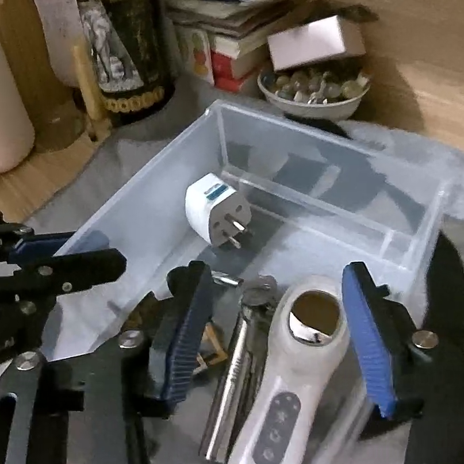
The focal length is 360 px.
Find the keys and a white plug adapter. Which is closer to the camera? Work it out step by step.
Keys: at (259, 288), depth ≈ 19.9 cm
White plug adapter: at (215, 213), depth ≈ 22.2 cm
Comparison: 19.9 < 22.2
Answer: keys
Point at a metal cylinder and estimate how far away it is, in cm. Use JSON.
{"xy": [236, 386], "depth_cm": 16.2}
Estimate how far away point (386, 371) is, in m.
0.070
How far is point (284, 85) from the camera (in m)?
0.317
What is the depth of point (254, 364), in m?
0.171
